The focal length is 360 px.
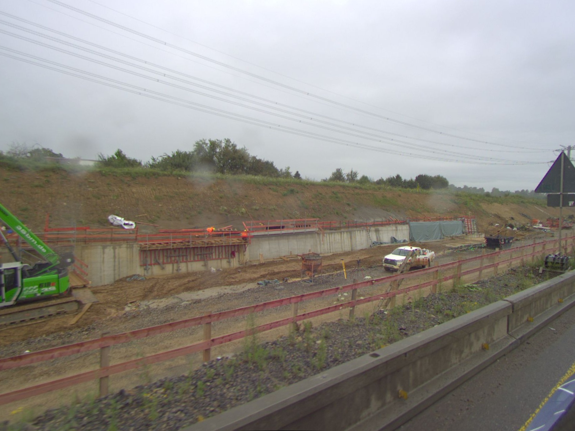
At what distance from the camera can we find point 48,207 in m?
29.6

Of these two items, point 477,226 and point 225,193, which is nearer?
point 225,193

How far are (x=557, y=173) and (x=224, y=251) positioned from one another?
92.0ft

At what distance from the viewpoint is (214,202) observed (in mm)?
39756

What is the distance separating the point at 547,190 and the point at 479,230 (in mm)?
68800

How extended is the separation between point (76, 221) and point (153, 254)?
688 cm

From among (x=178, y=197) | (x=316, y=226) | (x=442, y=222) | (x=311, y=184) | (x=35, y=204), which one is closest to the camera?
(x=35, y=204)

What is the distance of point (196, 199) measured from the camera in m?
38.9

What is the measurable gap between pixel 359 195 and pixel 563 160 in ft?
160

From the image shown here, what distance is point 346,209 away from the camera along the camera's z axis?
5164cm

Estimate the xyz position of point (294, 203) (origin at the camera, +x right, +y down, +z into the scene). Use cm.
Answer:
(91, -147, 4668)

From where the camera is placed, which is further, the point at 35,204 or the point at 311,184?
the point at 311,184

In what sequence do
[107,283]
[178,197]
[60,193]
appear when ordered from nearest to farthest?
[107,283] < [60,193] < [178,197]

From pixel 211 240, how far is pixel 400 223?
32412 millimetres

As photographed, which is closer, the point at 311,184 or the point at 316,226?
the point at 316,226

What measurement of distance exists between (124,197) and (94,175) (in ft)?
14.1

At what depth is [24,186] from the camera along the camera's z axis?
30703 mm

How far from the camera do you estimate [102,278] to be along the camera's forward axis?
27.2 m

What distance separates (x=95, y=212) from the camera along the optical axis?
31164 mm

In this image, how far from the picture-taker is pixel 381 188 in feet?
220

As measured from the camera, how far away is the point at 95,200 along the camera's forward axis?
32400 mm

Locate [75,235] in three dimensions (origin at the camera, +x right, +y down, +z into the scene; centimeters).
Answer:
(-1537, 135, 2563)

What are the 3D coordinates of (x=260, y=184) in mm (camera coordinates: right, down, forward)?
(-3691, -4020, 47510)
